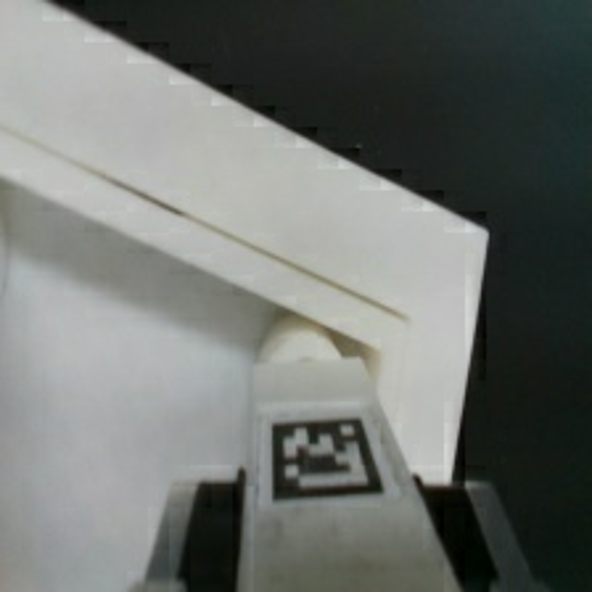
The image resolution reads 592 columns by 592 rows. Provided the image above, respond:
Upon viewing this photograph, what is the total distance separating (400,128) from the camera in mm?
151

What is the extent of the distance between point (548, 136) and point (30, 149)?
0.566 feet

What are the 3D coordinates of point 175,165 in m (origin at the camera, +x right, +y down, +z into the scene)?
(-0.035, -0.020, 0.117)

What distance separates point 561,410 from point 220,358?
0.438ft

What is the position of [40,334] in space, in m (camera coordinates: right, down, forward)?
(-0.087, 0.008, 0.140)

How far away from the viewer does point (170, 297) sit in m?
0.14

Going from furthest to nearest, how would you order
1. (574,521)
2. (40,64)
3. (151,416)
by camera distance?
(574,521), (151,416), (40,64)

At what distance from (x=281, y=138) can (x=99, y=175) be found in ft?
0.17

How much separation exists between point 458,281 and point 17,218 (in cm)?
14.1

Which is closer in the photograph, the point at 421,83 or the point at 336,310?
the point at 336,310

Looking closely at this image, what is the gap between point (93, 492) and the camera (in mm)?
145

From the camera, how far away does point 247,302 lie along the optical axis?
0.480 ft

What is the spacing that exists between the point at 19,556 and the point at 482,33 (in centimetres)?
19.4

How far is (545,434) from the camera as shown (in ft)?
0.54

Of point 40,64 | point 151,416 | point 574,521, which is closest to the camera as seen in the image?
point 40,64

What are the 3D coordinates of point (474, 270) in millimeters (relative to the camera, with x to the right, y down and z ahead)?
(54, -4, 129)

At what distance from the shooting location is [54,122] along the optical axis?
0.372ft

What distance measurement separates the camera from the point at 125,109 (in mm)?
115

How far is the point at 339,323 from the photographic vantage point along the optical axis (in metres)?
0.12

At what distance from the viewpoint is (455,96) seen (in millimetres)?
153

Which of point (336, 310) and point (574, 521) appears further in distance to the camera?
point (574, 521)

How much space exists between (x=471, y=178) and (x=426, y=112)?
0.02 meters

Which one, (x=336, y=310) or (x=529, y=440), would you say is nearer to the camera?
(x=336, y=310)
